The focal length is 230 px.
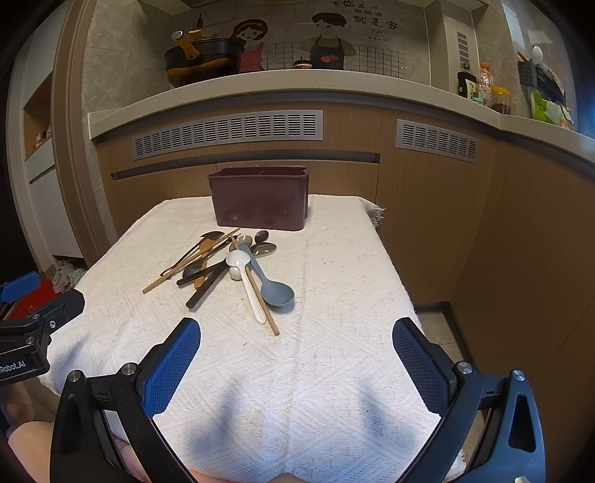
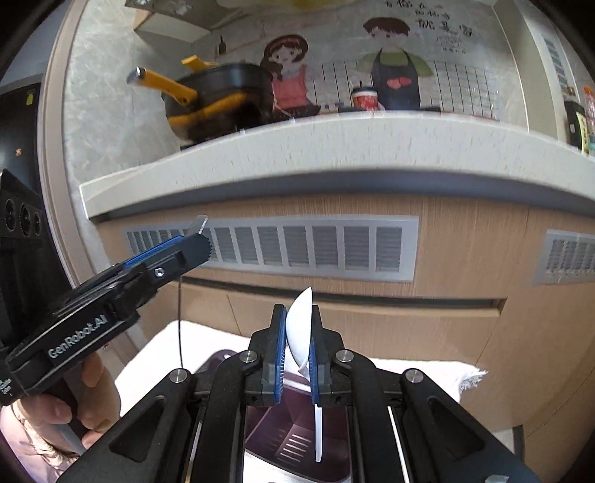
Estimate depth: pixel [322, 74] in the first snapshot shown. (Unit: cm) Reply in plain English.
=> The estimated depth of pixel [322, 74] in the first snapshot shown from the camera is 41.1 cm.
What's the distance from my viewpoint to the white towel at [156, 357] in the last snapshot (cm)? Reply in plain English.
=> The range from the camera to the white towel at [156, 357] in the last snapshot is 35.0 cm.
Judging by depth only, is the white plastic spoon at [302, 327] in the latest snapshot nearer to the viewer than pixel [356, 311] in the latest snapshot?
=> yes
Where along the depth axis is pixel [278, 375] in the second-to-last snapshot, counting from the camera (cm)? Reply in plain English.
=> Pixel [278, 375] in the second-to-last snapshot has a depth from the camera of 18.6 cm.
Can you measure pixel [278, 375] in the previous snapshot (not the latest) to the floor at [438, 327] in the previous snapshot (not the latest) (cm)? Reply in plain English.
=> The straight-line distance between pixel [278, 375] in the previous snapshot (not the latest) and the floor at [438, 327] in the previous snapshot (not the latest) is 87.8 cm.
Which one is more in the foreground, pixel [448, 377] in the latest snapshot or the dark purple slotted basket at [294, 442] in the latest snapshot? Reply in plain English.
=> Weighing pixel [448, 377] in the latest snapshot against the dark purple slotted basket at [294, 442] in the latest snapshot for camera distance, the nearer is the dark purple slotted basket at [294, 442] in the latest snapshot.
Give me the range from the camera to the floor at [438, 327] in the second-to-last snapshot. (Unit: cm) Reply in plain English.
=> Measured from the camera, the floor at [438, 327] in the second-to-last snapshot is 78.5 cm away.
